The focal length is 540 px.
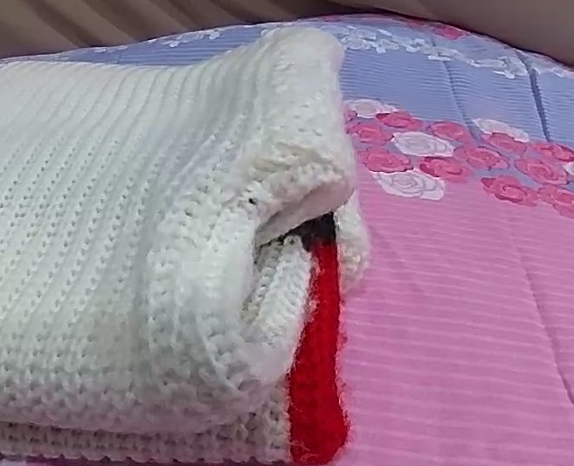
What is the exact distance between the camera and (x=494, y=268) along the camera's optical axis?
220 millimetres

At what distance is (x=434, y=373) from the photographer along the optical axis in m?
0.171

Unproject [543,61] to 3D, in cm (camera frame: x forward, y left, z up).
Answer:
(48.8, -24.9, 18.7)

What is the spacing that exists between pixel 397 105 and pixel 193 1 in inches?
13.60

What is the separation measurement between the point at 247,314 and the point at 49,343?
0.051 metres

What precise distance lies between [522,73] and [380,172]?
238 mm

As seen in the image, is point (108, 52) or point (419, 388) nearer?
point (419, 388)

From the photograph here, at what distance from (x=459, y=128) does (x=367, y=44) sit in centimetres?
15.8

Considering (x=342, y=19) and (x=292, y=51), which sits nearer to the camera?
(x=292, y=51)

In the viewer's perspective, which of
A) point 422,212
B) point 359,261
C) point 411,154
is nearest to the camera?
point 359,261

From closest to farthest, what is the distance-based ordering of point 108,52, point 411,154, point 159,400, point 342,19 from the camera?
point 159,400 → point 411,154 → point 108,52 → point 342,19

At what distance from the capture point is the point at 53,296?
136mm

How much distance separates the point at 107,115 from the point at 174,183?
8.6cm

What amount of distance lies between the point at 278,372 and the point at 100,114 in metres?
0.138

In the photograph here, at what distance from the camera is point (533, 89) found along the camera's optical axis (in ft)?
1.350

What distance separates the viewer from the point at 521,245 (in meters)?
0.235

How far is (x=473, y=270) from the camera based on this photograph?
21.9 centimetres

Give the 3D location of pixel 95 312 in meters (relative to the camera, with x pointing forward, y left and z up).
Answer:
(0.129, 0.048, -0.018)

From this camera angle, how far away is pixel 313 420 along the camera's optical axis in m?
0.135

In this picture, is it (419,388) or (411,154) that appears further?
(411,154)

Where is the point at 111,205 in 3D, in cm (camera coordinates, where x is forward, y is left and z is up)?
(15.9, 5.2, 1.0)

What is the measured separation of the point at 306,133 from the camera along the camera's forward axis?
149 millimetres

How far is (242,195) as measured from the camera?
0.453ft
